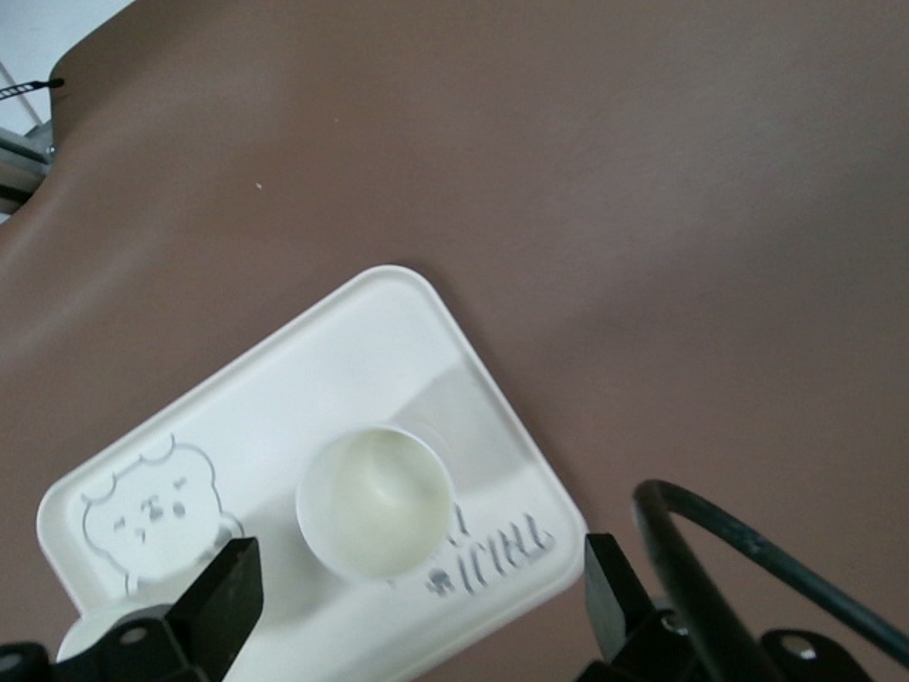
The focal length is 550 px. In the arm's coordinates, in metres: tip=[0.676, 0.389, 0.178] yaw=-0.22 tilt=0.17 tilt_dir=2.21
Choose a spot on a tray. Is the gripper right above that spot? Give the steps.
Tray: at (131, 524)
Where the gripper would land: (475, 440)
Error right in the image ≈ -0.231 m
Error up in the image ≈ -0.060 m
Image right, in the arm's axes = (cos(yaw), sin(yaw)) = (cos(-0.22), sin(-0.22)) = (0.976, -0.218)
Image up, in the arm's axes = (-sin(yaw), cos(yaw)) = (0.218, 0.976)
Move = error right × image right + error up × image up = -0.231 × (0.976, -0.218) + (-0.060) × (0.218, 0.976) = (-0.239, -0.008) m
Goal = tip + move = (0.676, 0.389) + (-0.239, -0.008) = (0.437, 0.381) m
Distance to move = √((-0.239)² + (-0.008)²) = 0.239 m
Lined up (within 0.02 m)? 0.239 ≥ 0.02, so no
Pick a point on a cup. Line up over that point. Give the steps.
Cup: at (374, 489)
Where the gripper would land: (475, 440)
Error right in the image ≈ -0.061 m
Error up in the image ≈ -0.029 m
Image right, in the arm's axes = (cos(yaw), sin(yaw)) = (cos(-0.22), sin(-0.22)) = (0.976, -0.218)
Image up, in the arm's axes = (-sin(yaw), cos(yaw)) = (0.218, 0.976)
Move = error right × image right + error up × image up = -0.061 × (0.976, -0.218) + (-0.029) × (0.218, 0.976) = (-0.066, -0.015) m
Goal = tip + move = (0.676, 0.389) + (-0.066, -0.015) = (0.610, 0.374) m
Distance to move = √((-0.066)² + (-0.015)²) = 0.068 m
Already lined up (within 0.02 m)? 0.068 ≥ 0.02, so no
